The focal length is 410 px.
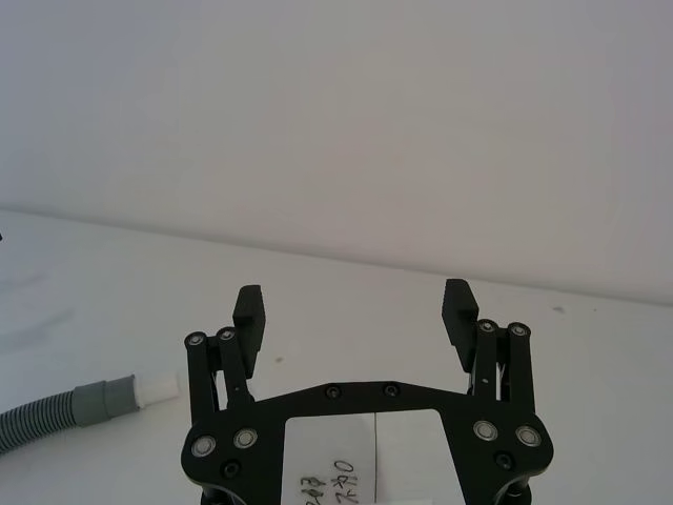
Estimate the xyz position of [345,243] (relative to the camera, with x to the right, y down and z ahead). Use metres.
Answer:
(0.008, -0.010, 0.477)

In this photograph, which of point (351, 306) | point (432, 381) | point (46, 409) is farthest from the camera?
point (351, 306)

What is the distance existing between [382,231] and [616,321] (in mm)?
247

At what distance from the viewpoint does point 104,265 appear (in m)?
0.430

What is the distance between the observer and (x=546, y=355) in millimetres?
352

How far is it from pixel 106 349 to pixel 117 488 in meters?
0.123

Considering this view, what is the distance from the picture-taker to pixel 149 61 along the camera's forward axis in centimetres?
40.4

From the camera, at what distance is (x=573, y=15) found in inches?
12.82

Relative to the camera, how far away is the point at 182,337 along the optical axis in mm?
352

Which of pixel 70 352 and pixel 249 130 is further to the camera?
pixel 249 130

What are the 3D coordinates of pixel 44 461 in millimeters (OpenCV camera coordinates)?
(-183, 130, 255)

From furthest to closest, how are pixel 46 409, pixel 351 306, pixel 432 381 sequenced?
pixel 351 306 → pixel 432 381 → pixel 46 409

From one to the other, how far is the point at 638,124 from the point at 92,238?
56.8 cm

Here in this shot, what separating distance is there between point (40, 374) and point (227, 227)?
239 millimetres

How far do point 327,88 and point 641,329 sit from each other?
0.375 m

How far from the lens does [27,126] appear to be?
0.461 meters

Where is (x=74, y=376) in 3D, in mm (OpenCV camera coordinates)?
(-201, 94, 311)

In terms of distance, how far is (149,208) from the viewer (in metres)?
0.499

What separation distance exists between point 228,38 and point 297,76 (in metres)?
0.071

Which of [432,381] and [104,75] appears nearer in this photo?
[432,381]

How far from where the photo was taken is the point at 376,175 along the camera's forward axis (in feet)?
1.401

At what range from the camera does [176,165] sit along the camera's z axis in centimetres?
46.2

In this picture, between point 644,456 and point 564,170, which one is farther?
point 564,170
